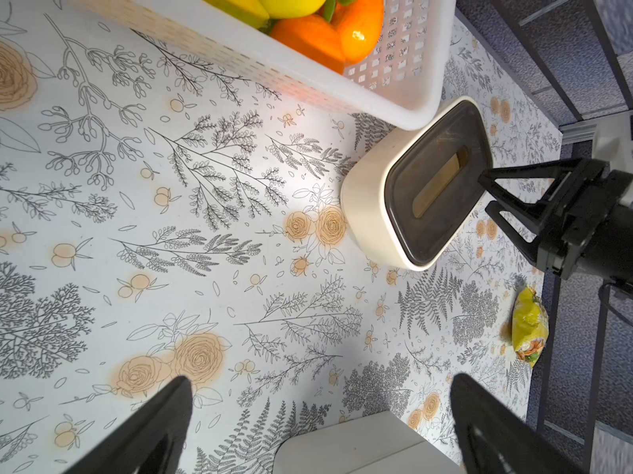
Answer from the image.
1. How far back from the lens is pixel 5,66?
Pixel 5,66 sits about 0.158 m away.
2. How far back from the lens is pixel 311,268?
Pixel 311,268 sits about 0.282 m away.
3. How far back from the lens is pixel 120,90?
Pixel 120,90 sits about 0.187 m away.
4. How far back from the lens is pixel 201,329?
Pixel 201,329 sits about 0.226 m away.
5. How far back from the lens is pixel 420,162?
Pixel 420,162 sits about 0.266 m away.
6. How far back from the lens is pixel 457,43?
Pixel 457,43 sits about 0.394 m away.
